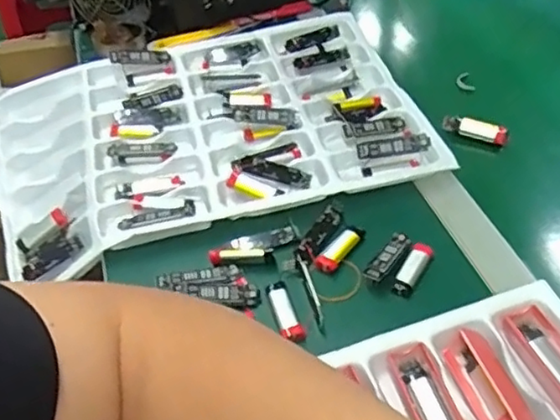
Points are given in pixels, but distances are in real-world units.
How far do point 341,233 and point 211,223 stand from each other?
117mm

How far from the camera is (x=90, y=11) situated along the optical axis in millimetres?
819

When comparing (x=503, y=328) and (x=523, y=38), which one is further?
(x=523, y=38)

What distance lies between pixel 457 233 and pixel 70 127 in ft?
1.413

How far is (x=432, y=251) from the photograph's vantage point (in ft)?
1.765

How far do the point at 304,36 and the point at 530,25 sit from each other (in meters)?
0.673

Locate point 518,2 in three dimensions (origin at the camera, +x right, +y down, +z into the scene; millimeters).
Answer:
(470, -410, 1224)

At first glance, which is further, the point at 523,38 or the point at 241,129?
the point at 523,38

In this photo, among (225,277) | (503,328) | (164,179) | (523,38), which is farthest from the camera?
(523,38)

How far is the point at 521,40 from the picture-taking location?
125.9 cm

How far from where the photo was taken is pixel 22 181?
0.692m

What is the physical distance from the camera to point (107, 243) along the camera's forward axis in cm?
56.2

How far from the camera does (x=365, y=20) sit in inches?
65.29

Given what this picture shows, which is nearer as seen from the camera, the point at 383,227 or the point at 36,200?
the point at 383,227

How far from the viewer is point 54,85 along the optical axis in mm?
761

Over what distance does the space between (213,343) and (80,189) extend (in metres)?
0.388

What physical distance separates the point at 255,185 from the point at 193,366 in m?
0.330

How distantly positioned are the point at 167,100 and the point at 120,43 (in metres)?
0.152

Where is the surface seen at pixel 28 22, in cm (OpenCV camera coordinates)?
(-92.5, -69.3, 238.2)

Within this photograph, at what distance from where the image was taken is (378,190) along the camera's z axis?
59.6 cm

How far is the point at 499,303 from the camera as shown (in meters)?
0.469

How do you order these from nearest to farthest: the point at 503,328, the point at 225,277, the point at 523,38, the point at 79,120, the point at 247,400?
the point at 247,400
the point at 503,328
the point at 225,277
the point at 79,120
the point at 523,38

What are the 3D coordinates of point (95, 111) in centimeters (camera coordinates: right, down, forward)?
(-20.3, -10.9, 71.0)
